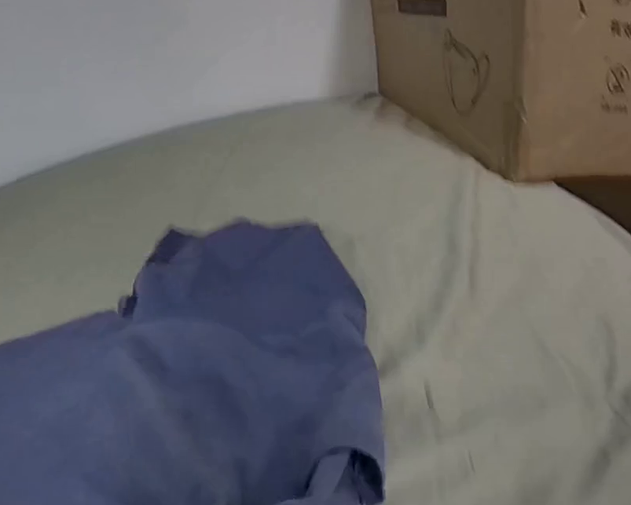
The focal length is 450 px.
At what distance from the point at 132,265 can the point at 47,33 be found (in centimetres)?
67.6

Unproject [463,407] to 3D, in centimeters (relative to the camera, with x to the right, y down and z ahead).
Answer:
(9.8, 9.7, 26.8)

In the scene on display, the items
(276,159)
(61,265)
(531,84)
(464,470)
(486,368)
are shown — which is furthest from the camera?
(276,159)

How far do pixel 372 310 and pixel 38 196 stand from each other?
71.0cm

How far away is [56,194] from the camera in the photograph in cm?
73.4

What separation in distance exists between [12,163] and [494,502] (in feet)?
3.603

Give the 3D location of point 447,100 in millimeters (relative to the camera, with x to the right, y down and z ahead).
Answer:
(200, -240, 659)

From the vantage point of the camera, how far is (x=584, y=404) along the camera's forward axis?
260 mm

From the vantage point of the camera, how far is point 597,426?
0.800ft

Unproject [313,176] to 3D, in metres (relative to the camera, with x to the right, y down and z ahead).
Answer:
(-0.002, -0.105, 0.615)

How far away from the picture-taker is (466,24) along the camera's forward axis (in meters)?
0.552

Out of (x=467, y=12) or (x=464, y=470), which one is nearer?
(x=464, y=470)

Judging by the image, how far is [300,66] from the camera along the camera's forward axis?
36.65 inches

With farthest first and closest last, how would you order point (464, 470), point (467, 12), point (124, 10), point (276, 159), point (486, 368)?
point (124, 10) → point (276, 159) → point (467, 12) → point (486, 368) → point (464, 470)

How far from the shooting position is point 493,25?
493 millimetres

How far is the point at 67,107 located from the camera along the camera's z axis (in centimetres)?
85.7

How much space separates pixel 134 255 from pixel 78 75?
0.602m

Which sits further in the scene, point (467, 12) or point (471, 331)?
point (467, 12)

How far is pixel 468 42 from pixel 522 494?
55.4 centimetres

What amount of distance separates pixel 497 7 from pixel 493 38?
0.041m

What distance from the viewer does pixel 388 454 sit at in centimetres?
24.3

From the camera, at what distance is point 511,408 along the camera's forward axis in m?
0.264

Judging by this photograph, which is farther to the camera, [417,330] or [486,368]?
[417,330]
